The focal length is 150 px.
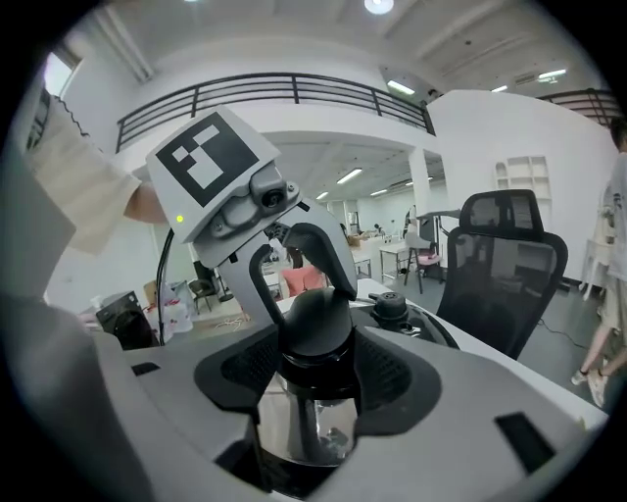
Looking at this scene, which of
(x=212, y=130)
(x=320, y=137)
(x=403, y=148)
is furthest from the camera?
(x=403, y=148)

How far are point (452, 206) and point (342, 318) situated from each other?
416.1 cm

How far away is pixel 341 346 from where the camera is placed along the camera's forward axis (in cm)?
8.5

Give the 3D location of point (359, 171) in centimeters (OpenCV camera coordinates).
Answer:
(113.5, -226.7, 369.1)

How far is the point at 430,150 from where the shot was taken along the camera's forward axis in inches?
97.08

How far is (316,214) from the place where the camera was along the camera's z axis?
0.491ft

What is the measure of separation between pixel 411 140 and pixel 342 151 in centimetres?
156.5

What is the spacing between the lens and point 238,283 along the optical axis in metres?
0.13

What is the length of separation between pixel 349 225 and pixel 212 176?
586.9 cm

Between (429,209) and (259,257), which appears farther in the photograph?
(429,209)

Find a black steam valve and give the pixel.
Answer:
[391,305]

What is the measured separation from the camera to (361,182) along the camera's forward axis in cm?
517.5

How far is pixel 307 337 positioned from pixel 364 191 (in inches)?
235.29

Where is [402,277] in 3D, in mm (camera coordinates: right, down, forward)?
(1572, 451, 2531)

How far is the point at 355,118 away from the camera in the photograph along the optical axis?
198.3 centimetres

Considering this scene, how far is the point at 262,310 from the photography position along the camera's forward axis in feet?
0.42

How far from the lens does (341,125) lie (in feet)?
6.47
